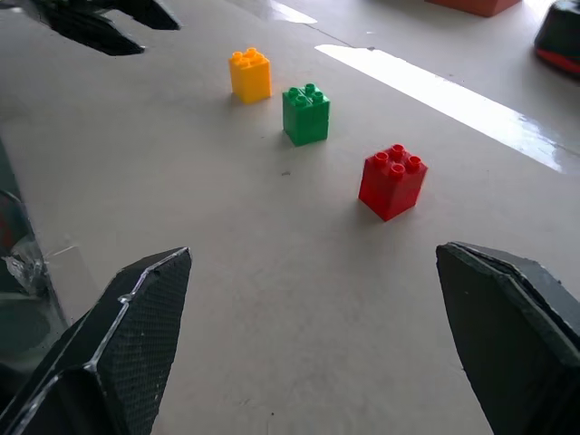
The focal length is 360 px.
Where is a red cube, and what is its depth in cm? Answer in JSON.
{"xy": [391, 180], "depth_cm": 23.3}
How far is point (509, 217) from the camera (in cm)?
25.0
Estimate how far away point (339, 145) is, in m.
0.31
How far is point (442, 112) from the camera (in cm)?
34.2
